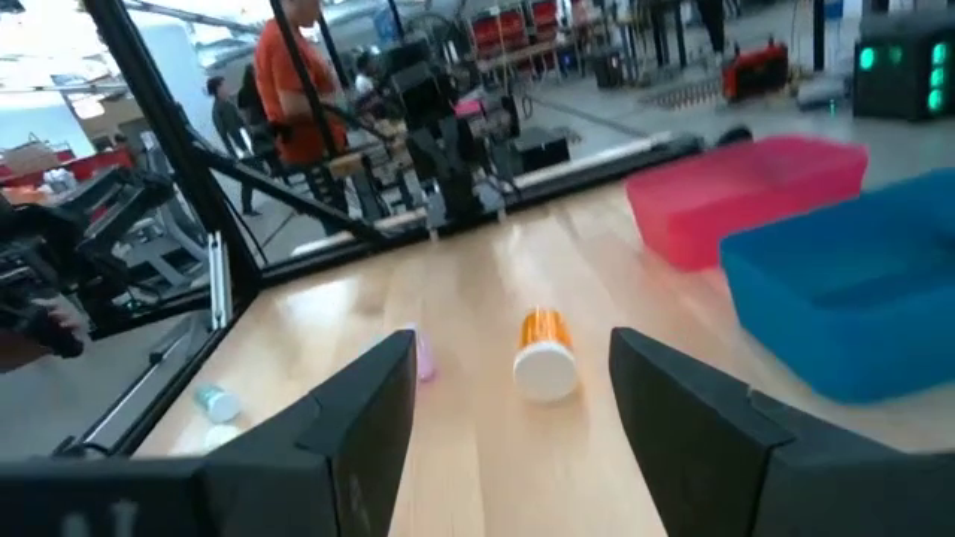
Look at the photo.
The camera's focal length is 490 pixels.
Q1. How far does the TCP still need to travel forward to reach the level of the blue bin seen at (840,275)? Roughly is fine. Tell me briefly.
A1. Around 25cm forward.

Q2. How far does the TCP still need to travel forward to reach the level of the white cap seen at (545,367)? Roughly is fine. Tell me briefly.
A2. Around 19cm forward.

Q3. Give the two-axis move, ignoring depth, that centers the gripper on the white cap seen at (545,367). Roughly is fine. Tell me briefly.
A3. Roughly 4cm to the right and 13cm down.

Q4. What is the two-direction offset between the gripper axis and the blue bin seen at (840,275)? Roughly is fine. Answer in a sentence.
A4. It's 27cm to the right and 8cm down in the gripper's frame.

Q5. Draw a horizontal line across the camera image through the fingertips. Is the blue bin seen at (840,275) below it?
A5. No.

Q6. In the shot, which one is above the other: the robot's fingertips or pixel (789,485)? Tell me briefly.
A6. The robot's fingertips appear above pixel (789,485) in the shot.

